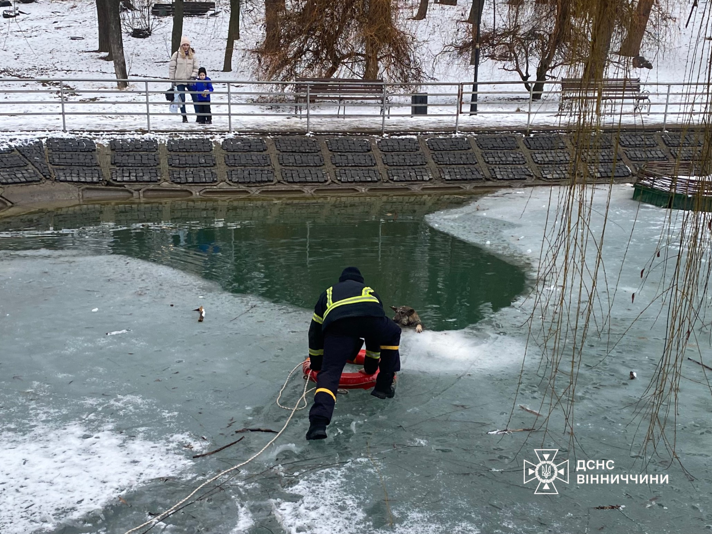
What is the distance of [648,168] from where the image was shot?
12.9m

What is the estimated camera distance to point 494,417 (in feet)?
17.9

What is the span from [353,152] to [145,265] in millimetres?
6233

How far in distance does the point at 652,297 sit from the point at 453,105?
775cm

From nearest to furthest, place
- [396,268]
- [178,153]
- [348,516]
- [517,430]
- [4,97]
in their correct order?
[348,516] < [517,430] < [396,268] < [178,153] < [4,97]

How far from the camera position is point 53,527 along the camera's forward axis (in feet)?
13.7

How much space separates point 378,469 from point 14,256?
267 inches

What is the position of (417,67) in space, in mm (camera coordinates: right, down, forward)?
(1684, -5475, 18673)

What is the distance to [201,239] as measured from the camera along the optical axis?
10.5 metres

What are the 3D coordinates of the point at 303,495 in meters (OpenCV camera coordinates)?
(-0.35, 1.50, 4.49)

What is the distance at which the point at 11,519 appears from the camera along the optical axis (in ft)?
13.8

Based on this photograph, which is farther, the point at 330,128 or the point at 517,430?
the point at 330,128

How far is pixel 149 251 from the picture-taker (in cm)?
973

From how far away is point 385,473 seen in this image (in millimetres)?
4731

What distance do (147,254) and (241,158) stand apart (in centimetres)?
454

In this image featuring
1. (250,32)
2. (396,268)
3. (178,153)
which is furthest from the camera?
(250,32)

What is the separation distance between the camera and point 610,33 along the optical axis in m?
2.94

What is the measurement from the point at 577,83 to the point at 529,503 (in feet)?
8.91

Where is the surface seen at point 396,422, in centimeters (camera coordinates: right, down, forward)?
(32, 123, 541)

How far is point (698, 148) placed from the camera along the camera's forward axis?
134 inches

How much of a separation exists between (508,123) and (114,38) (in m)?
12.1
